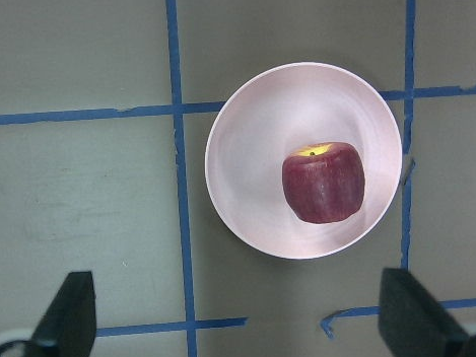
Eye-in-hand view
Would a negative result for the width of the apple minus the width of the plate at (293, 106) indicate a calculation mistake? Return JSON.
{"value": "no"}

Would placing the apple require more free space than placing the plate at (293, 106)? Return JSON.
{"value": "no"}

Which half of the frame is the worse place to drop a tool that must not touch the apple, right or left? Return JSON.
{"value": "right"}

